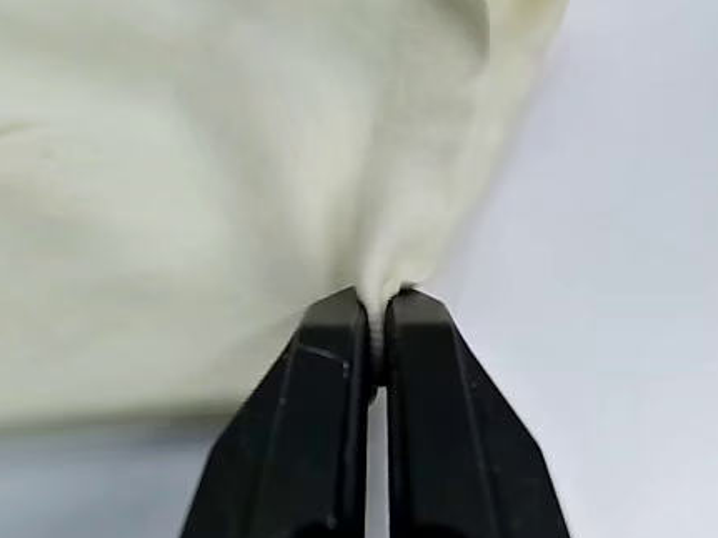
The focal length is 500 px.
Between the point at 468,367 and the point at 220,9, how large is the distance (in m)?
0.107

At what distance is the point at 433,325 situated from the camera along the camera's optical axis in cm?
7.6

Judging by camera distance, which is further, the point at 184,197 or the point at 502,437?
the point at 184,197

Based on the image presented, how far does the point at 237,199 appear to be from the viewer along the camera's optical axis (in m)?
0.107

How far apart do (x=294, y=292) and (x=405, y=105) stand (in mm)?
46

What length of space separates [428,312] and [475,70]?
0.060m

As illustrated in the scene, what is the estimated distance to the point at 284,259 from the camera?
0.102 metres

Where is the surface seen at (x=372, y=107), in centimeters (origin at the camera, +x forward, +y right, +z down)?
(10.9, 0.3, -3.5)

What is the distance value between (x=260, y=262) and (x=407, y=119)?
43 mm

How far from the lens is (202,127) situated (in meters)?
0.114

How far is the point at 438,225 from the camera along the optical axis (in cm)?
9.8

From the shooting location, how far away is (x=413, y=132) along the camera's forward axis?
0.105m

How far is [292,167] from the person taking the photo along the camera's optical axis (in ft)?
0.347

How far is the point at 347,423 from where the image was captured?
2.48 inches

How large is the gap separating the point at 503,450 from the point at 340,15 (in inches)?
3.96

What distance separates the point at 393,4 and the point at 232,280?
0.237ft

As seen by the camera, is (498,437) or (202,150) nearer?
(498,437)

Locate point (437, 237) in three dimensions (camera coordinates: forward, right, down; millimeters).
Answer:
(98, 15, -6)

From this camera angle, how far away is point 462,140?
105 millimetres

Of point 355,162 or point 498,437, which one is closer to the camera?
point 498,437

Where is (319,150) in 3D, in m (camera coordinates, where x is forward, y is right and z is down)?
(0.106, -0.008, -0.025)
